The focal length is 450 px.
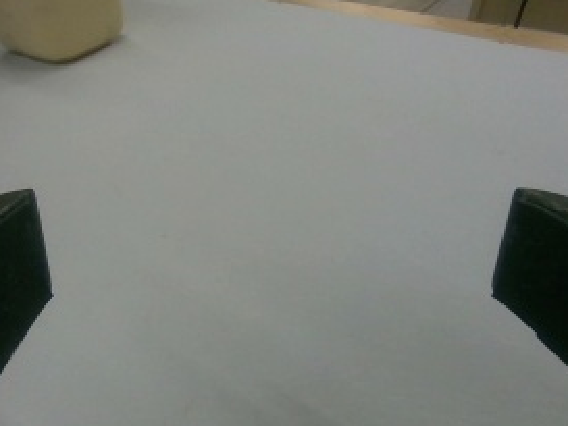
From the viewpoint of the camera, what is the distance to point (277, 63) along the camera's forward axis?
1.109ft

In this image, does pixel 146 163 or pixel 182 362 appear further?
pixel 146 163

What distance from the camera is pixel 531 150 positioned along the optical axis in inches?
9.97

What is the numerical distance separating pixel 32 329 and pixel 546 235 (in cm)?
16.3

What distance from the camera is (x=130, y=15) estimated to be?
422 mm

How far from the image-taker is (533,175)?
0.775 ft

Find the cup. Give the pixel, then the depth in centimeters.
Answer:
[48, 9], 30.1 centimeters

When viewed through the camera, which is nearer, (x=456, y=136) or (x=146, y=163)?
(x=146, y=163)

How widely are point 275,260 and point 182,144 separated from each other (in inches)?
4.03

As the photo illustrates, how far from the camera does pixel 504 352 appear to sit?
0.16 m

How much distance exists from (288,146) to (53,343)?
15.5 centimetres

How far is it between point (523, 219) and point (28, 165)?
238mm

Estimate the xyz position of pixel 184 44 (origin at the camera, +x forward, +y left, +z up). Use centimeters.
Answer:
(36.6, 8.3, 13.9)

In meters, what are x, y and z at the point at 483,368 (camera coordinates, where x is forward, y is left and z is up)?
(0.155, -0.065, -0.051)

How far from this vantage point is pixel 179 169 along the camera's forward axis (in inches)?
9.28

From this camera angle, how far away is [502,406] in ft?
0.48

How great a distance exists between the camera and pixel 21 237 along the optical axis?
3.01 inches

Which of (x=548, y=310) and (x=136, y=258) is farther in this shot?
(x=136, y=258)
